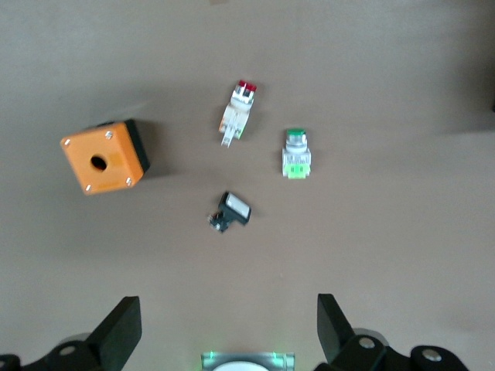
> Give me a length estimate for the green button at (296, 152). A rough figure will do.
0.07 m.
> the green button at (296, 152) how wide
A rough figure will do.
0.04 m.
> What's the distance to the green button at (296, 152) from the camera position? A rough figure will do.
0.40 m.
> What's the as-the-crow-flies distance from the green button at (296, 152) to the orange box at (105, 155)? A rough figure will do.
0.25 m.
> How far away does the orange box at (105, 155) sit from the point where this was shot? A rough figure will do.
0.37 m.
